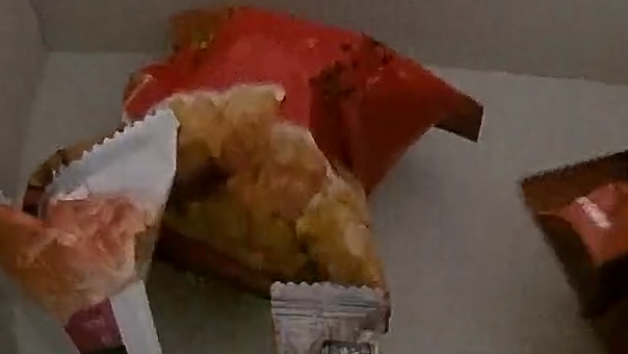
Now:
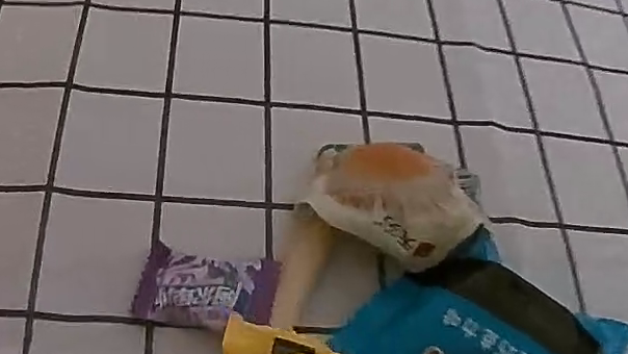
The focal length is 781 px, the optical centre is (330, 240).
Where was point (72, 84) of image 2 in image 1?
out of view
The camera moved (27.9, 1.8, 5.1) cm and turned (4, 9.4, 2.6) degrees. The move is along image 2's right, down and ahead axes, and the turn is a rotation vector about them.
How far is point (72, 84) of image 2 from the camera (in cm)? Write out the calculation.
Match in image 1: out of view, so can't triangulate
Estimated depth ≈ 26.9 cm
